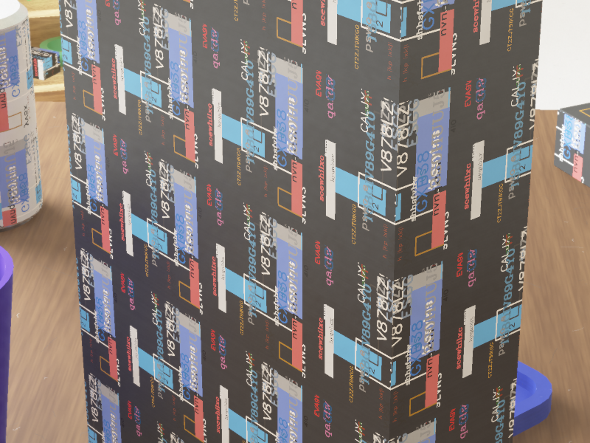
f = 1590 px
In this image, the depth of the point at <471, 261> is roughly 499 millimetres.
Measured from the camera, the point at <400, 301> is 483 millimetres away.
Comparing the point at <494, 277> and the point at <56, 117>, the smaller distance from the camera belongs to the point at <494, 277>.
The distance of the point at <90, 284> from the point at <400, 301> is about 183 millimetres.
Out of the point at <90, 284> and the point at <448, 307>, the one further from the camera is the point at <90, 284>.
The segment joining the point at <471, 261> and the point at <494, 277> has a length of 15 millimetres.
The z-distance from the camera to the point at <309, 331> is 519 millimetres.
